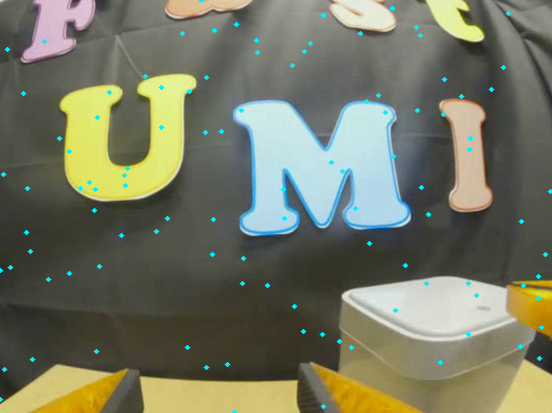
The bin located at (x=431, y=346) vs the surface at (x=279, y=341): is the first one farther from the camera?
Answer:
no
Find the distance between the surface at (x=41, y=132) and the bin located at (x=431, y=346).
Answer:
99.3 centimetres
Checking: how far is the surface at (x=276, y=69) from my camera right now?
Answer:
80.4 centimetres
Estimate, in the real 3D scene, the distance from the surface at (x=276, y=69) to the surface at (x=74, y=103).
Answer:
54.5 centimetres
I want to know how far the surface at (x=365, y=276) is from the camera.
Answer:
76.9 centimetres
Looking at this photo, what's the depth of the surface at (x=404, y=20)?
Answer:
89.7 centimetres
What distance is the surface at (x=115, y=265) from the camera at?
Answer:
71.4 centimetres
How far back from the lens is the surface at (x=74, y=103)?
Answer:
73.8 centimetres
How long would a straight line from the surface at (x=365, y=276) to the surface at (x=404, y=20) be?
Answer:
92.4 centimetres
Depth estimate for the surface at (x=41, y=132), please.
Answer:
73.8 centimetres
